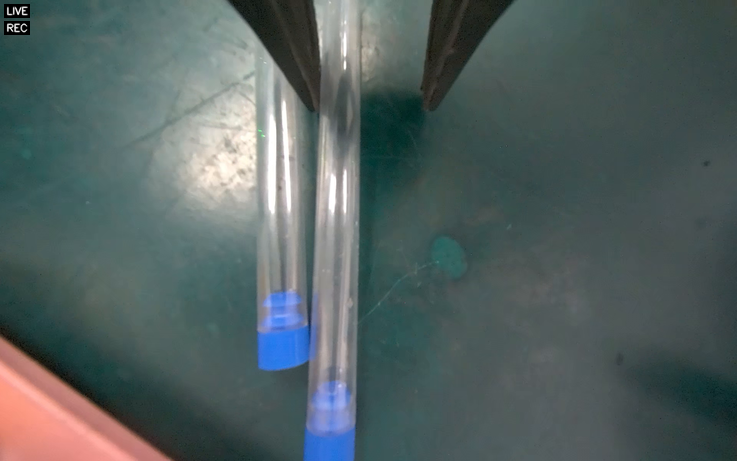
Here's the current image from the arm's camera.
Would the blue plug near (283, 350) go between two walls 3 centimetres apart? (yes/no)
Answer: yes
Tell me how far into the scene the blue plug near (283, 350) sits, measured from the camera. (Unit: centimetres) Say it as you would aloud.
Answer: eight centimetres
